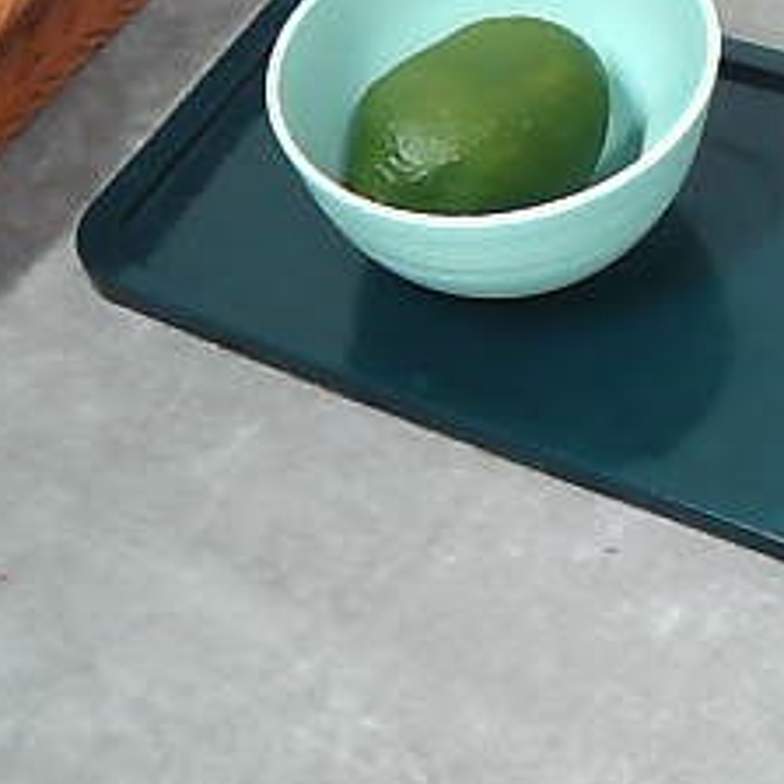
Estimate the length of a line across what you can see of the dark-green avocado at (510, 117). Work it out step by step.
True size: about 6.8 cm
Opposite edges: (355, 117), (607, 117)
Apparent size = 607 - 355 = 252 px
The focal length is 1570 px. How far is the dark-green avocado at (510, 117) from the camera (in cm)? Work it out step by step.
Depth = focal length * true size / apparent size = 1570 * 6.8 / 252 = 42.4 cm
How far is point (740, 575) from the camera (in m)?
0.393
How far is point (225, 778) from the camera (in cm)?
38.0
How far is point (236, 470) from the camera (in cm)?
42.8
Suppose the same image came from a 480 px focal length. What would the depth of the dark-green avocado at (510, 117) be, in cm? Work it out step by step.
Depth = focal length * true size / apparent size = 480 * 6.8 / 252 = 13.0 cm
